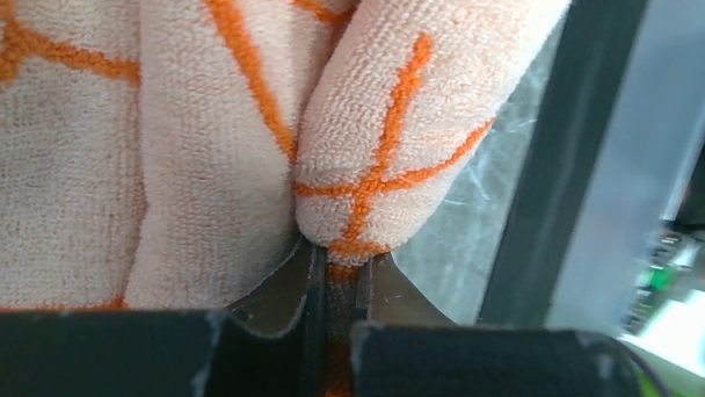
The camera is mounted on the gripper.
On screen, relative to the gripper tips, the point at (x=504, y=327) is lower.
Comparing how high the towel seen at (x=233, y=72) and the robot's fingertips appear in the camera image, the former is higher.
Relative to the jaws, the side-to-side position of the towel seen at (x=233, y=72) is 24 mm left.
